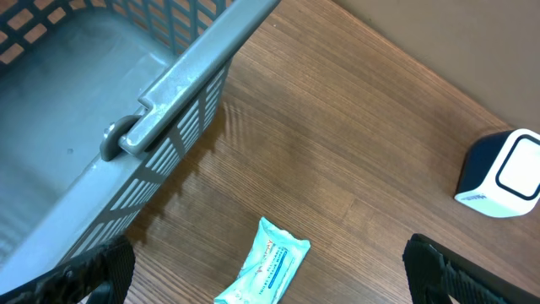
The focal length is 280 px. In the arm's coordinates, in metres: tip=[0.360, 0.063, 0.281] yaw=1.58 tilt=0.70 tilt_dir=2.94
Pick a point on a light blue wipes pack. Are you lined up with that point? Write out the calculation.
Light blue wipes pack: at (278, 252)
Going straight down, the gripper lands at: (231, 224)
Gap right in the picture ≈ 0.062 m
Gap up in the picture ≈ -0.034 m
Picture right, in the arm's axes = (cos(yaw), sin(yaw)) = (cos(1.58), sin(1.58)) = (-0.009, 1.000)
Picture up, in the arm's axes = (-sin(yaw), cos(yaw)) = (-1.000, -0.009)
Move = gap right × picture right + gap up × picture up = 0.062 × (-0.009, 1.000) + (-0.034) × (-1.000, -0.009) = (0.033, 0.062) m
Target = tip + move = (0.360, 0.063) + (0.033, 0.062) = (0.393, 0.125) m
Length of the move = √(0.033² + 0.062²) = 0.070 m
Lined up (within 0.02 m)? 0.070 ≥ 0.02, so no
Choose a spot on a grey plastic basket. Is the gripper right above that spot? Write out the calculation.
Grey plastic basket: at (96, 70)
Going straight down, the gripper lands at: (231, 224)
Gap right in the picture ≈ -0.187 m
Gap up in the picture ≈ 0.196 m
Picture right, in the arm's axes = (cos(yaw), sin(yaw)) = (cos(1.58), sin(1.58)) = (-0.009, 1.000)
Picture up, in the arm's axes = (-sin(yaw), cos(yaw)) = (-1.000, -0.009)
Move = gap right × picture right + gap up × picture up = -0.187 × (-0.009, 1.000) + 0.196 × (-1.000, -0.009) = (-0.194, -0.189) m
Target = tip + move = (0.360, 0.063) + (-0.194, -0.189) = (0.166, -0.126) m
Length of the move = √((-0.194)² + (-0.189)²) = 0.271 m
Lined up (within 0.02 m)? 0.271 ≥ 0.02, so no
